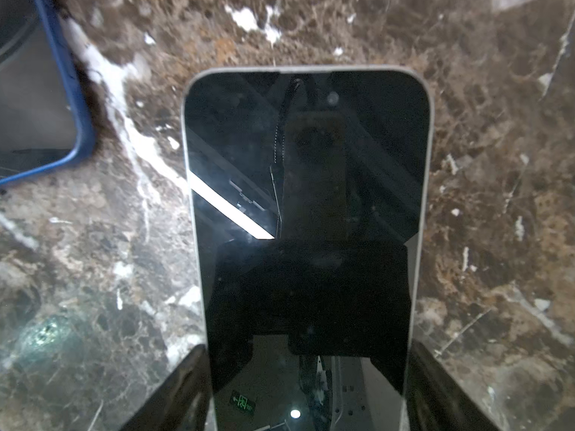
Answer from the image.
The picture puts the spot at pixel <569, 153> at a depth of 4 inches.
The straight-line distance between the spot at pixel <520, 247> and the spot at pixel <173, 338> is 6 inches.
From the viewpoint of this photo, the spot at pixel <143, 61> is 4 inches away.
The spot at pixel <283, 145> and the spot at pixel <157, 172> are 2 inches apart.
The distance of the spot at pixel <569, 153> from the spot at pixel <162, 200> is about 7 inches.
The estimated depth of the spot at pixel <173, 338> from the camera is 5 inches.
